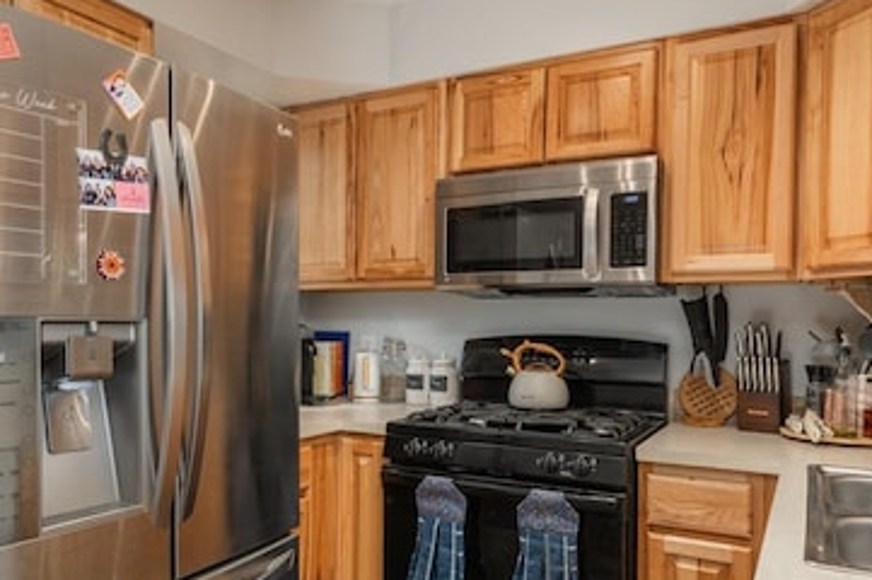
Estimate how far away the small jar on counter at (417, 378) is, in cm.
298.8
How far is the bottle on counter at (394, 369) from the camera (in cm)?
311.9
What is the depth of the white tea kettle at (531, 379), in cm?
253.3
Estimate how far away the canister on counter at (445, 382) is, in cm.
293.8
